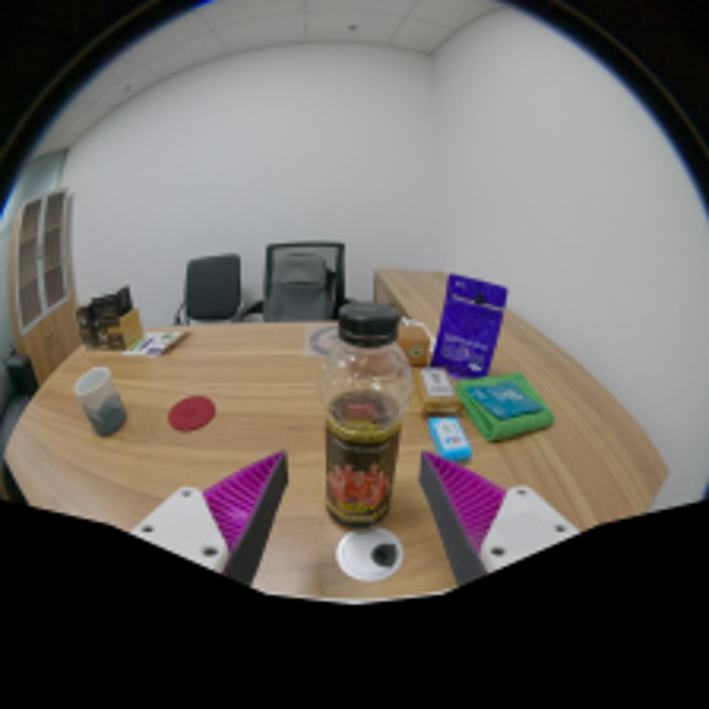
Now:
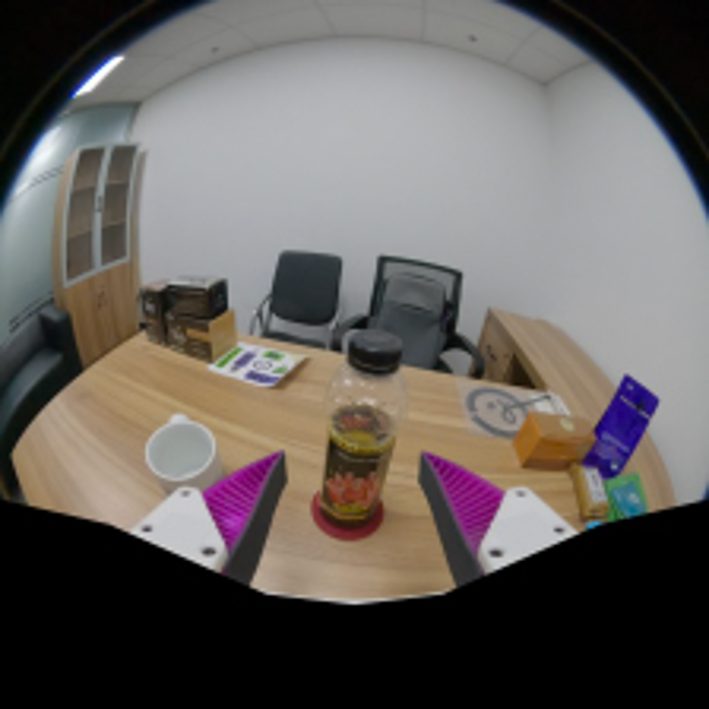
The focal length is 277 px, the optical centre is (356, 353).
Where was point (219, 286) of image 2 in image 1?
[124, 291]
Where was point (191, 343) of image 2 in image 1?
[111, 339]
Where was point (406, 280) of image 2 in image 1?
[289, 260]
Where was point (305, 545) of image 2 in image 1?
[161, 436]
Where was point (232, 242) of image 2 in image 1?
[149, 262]
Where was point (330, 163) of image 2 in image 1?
[221, 173]
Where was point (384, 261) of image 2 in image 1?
[272, 249]
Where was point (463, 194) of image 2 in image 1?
[342, 174]
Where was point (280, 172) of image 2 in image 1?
[180, 191]
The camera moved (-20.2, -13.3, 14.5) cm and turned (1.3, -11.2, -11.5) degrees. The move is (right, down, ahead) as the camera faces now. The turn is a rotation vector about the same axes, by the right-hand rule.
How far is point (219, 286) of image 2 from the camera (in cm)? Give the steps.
In image 1: (124, 291)
Lens distortion: too large to triangulate
Depth by eye ≈ 51.7 cm
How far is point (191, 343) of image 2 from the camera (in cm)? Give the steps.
In image 1: (111, 339)
Lens distortion: too large to triangulate
Depth by eye ≈ 54.1 cm
